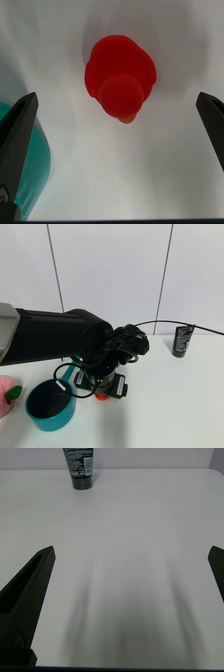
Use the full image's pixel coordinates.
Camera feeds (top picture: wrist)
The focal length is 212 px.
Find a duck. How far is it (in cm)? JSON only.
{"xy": [120, 77], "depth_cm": 12.2}
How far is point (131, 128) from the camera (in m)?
0.166
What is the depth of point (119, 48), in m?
0.128
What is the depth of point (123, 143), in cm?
17.1
